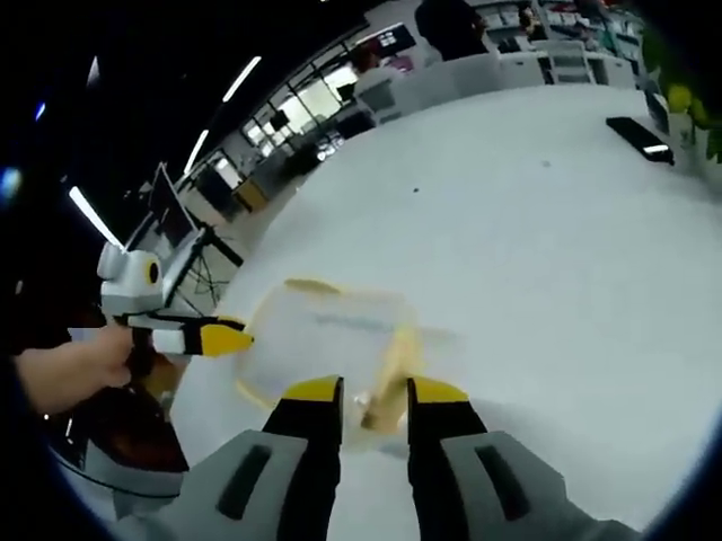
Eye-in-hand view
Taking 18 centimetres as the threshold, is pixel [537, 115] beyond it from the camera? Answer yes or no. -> yes
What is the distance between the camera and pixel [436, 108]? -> roughly 67.0 centimetres
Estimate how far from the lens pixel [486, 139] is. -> roughly 36.3 centimetres
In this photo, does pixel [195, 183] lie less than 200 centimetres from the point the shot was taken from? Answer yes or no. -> no
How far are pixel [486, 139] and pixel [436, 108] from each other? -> roughly 44.7 centimetres
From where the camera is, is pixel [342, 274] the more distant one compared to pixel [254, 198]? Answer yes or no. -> no
